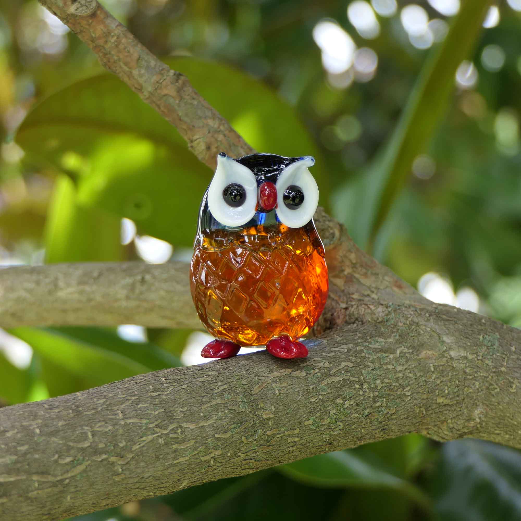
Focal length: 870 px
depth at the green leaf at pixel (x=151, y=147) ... 31.8 centimetres
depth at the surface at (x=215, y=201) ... 20.8 centimetres
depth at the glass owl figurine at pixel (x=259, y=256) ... 21.1 centimetres
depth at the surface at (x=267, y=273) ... 21.1 centimetres
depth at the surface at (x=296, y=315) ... 21.6 centimetres
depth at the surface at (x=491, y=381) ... 22.1 centimetres
